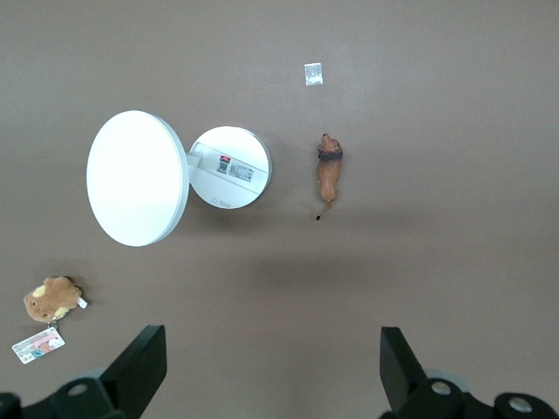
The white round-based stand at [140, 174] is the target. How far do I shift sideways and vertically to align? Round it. left by 5 inches, up by 3 inches
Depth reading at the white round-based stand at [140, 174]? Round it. 12 inches
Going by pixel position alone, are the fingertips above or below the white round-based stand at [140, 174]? below
